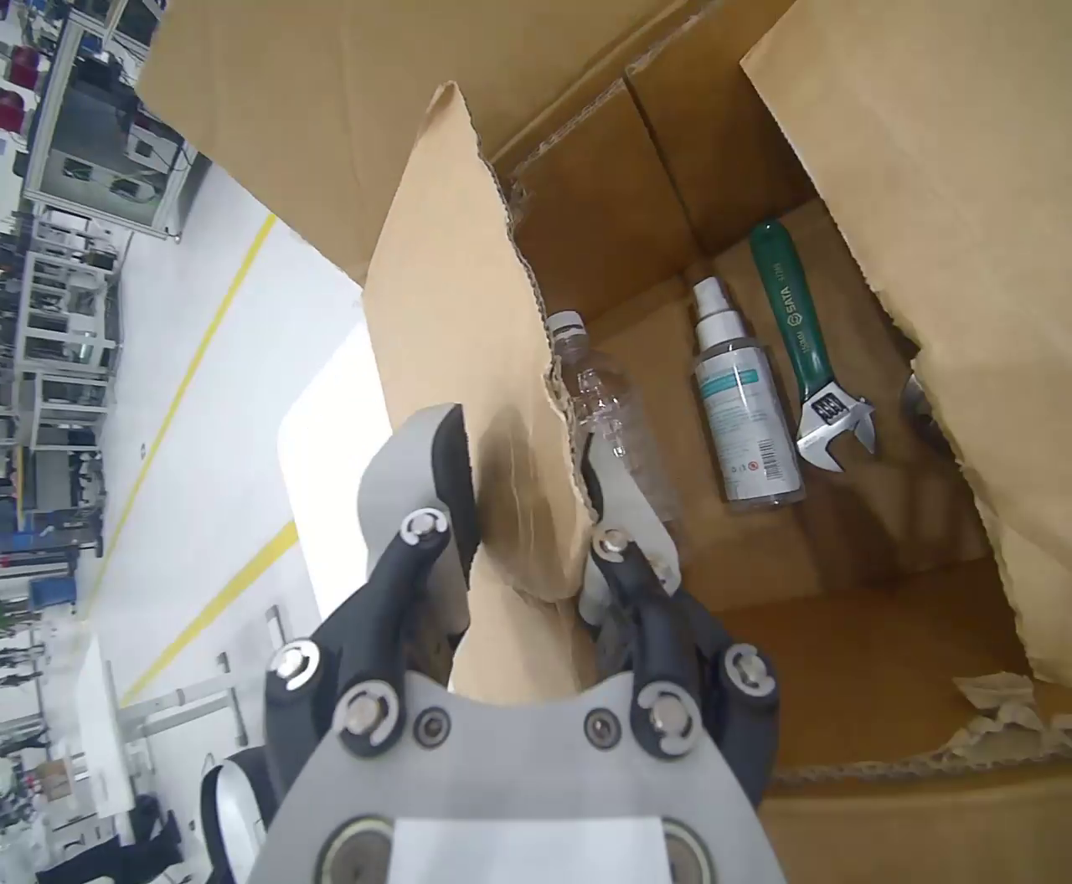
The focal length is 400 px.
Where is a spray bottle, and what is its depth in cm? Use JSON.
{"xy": [741, 410], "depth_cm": 21.9}
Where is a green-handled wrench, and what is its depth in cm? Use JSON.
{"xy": [803, 341], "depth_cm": 21.8}
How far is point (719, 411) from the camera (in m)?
0.229
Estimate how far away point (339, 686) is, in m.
0.063
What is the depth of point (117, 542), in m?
3.394
